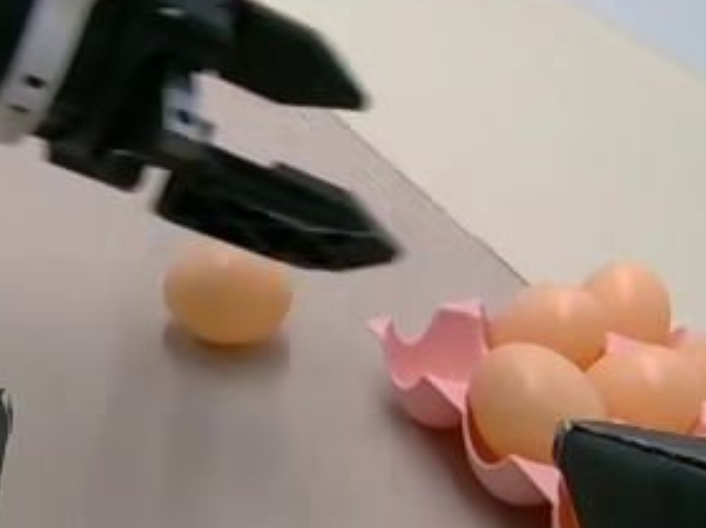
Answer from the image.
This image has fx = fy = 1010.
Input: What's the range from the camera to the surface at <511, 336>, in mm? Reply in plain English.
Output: Somewhere near 389 mm.
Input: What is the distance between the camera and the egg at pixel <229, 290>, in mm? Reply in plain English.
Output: I'd estimate 369 mm.
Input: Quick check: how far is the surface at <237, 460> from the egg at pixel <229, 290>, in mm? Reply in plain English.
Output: Roughly 67 mm in a straight line.
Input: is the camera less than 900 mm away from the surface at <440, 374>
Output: yep
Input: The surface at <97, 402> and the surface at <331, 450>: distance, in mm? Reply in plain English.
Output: roughly 84 mm
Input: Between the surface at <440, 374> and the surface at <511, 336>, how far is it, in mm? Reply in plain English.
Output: 30 mm
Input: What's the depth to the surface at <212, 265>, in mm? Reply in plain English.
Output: I'd estimate 371 mm.
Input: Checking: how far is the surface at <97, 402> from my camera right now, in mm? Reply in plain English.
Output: Estimated at 338 mm.
